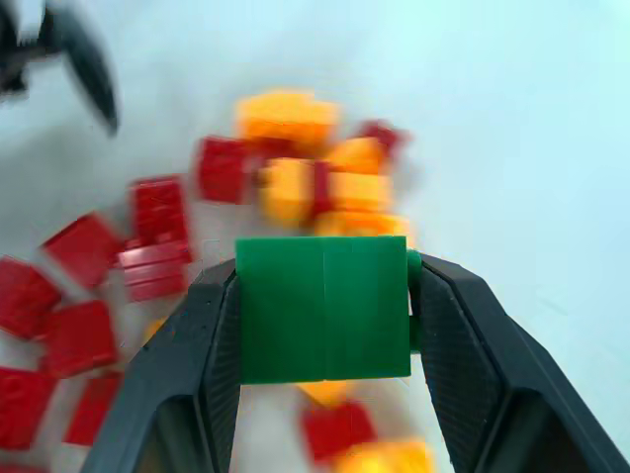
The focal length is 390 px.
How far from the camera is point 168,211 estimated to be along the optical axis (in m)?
0.194

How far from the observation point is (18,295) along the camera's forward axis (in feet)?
0.562

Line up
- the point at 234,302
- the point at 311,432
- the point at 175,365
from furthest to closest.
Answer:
the point at 311,432 → the point at 234,302 → the point at 175,365

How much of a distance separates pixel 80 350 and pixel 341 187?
144 mm

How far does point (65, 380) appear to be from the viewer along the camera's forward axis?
0.180 m

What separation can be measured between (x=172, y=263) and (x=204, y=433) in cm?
13.4

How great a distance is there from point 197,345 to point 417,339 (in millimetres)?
53

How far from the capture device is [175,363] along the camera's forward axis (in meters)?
0.060

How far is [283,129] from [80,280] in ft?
0.420

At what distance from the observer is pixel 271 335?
8.8 centimetres

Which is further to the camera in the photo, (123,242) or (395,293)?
(123,242)

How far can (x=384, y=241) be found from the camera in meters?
0.091

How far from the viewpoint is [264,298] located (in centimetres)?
8.9

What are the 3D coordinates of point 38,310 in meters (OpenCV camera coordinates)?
(-0.127, 0.034, 0.176)

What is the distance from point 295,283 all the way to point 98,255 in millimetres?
140

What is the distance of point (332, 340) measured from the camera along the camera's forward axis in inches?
3.48

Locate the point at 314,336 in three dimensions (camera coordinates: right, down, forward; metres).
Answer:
(0.000, 0.023, 0.088)

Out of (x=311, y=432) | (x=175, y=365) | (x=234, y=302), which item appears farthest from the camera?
(x=311, y=432)

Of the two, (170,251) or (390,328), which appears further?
(170,251)

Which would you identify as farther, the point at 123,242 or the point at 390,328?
the point at 123,242

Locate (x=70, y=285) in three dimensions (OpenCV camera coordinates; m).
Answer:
(-0.121, 0.024, 0.190)

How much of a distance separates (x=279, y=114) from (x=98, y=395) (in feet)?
0.535

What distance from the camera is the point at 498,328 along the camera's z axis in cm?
6.6
